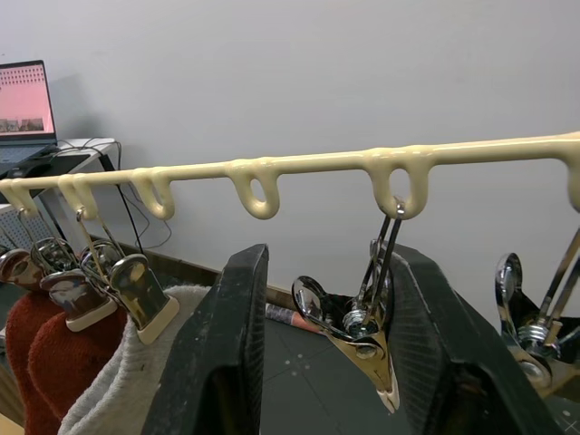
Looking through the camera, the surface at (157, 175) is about 0.113 metres away.
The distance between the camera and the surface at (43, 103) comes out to 0.952 metres.
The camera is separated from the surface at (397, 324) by 0.081 metres.
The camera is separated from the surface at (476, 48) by 0.583 metres.
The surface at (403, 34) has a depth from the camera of 0.617 metres.
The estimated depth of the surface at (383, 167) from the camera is 0.089 metres.
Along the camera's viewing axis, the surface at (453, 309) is 0.068 metres out.
